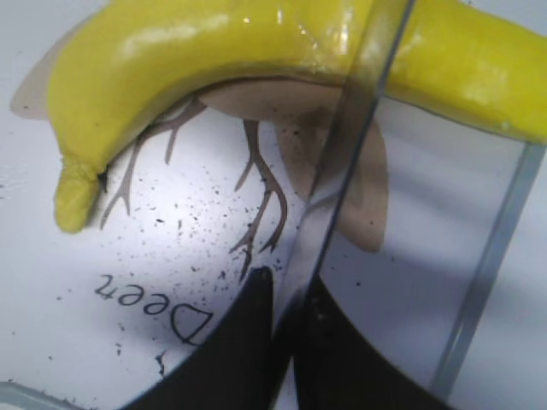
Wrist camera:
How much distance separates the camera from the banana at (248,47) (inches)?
4.6 inches, roughly.

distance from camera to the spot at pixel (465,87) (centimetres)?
About 12.4 centimetres from the camera.

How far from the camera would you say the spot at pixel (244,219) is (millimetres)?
150 millimetres from the camera.

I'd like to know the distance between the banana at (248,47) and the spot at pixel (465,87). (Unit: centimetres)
Approximately 6.4 centimetres.

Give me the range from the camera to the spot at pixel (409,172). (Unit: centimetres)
The camera is 15.3 centimetres from the spot at pixel (409,172).

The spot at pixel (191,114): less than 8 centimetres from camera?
No

